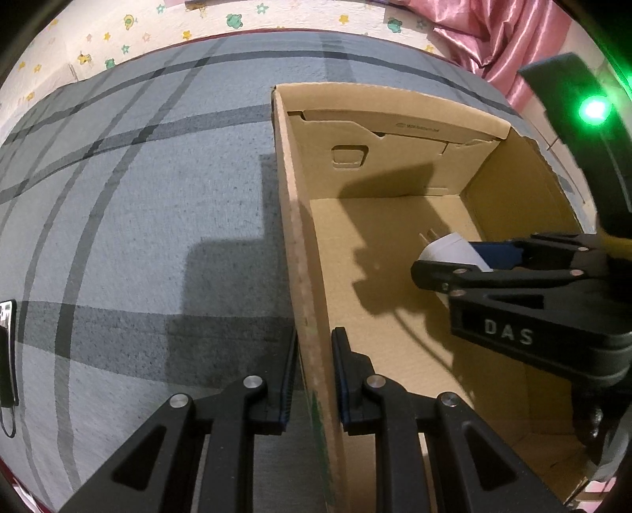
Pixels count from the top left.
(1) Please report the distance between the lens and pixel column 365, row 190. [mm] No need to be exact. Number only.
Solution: 213
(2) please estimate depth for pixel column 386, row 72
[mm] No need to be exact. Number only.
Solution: 375
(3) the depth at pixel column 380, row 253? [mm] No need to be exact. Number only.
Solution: 199
